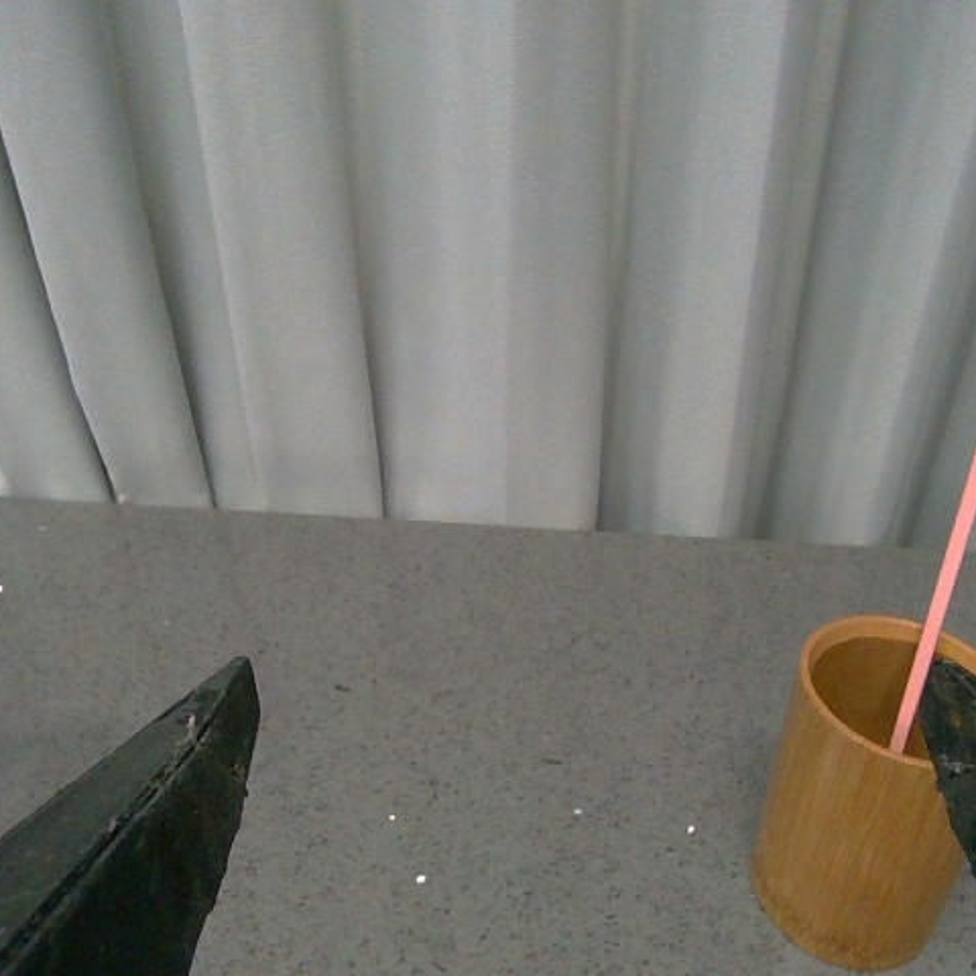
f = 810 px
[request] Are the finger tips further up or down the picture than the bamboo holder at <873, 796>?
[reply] up
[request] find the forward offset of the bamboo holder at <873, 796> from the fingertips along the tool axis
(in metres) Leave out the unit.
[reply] 0.122
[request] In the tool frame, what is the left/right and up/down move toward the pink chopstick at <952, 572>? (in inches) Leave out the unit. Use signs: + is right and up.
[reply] (6.7, -4.6)
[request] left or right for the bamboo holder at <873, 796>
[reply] right
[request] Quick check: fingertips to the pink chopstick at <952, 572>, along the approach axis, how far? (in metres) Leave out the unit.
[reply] 0.189
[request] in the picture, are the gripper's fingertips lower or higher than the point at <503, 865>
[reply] higher
